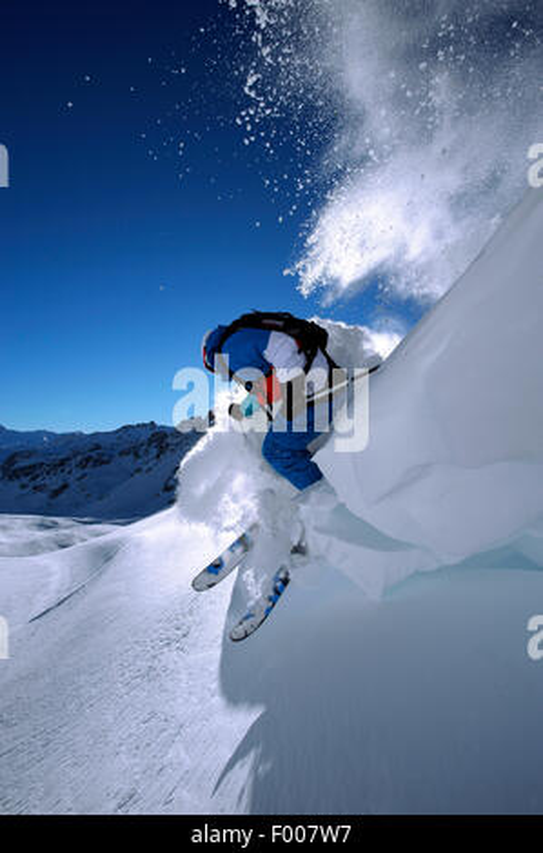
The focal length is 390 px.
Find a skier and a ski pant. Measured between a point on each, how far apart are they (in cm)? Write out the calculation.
Skier: at (278, 383), depth ≈ 244.6 cm
Ski pant: at (293, 449), depth ≈ 236.5 cm
Gap across the image ≈ 41.3 cm
Depth gap = 244.6 - 236.5 = 8.1 cm
Straight-line distance = √(gap across the image² + depth gap²) = √(41.3² + 8.1²) = 42.1 cm
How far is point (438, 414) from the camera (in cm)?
131.4
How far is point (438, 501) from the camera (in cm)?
145.0
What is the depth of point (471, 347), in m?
1.259
